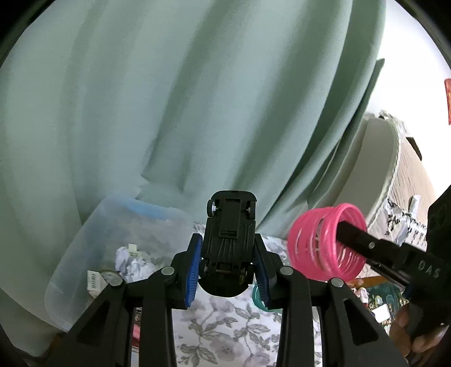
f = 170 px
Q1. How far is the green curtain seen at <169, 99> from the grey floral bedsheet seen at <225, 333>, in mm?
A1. Roughly 552 mm.

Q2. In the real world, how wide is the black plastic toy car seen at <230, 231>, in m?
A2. Something like 0.033 m.

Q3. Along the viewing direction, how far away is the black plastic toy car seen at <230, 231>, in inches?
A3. 4.3 in or so.

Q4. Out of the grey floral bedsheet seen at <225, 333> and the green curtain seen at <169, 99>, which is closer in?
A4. The grey floral bedsheet is closer to the camera.

